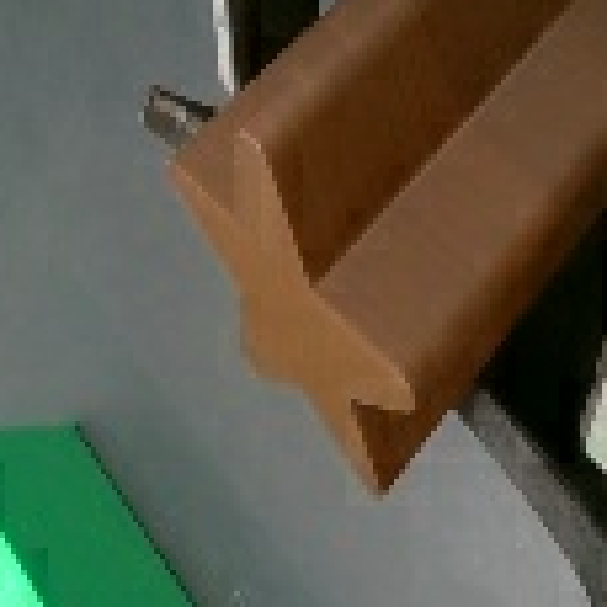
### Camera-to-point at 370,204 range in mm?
It's about 122 millimetres away.

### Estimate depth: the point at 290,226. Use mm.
Maybe 114 millimetres.

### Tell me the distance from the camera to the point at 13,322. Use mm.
Its depth is about 333 millimetres.

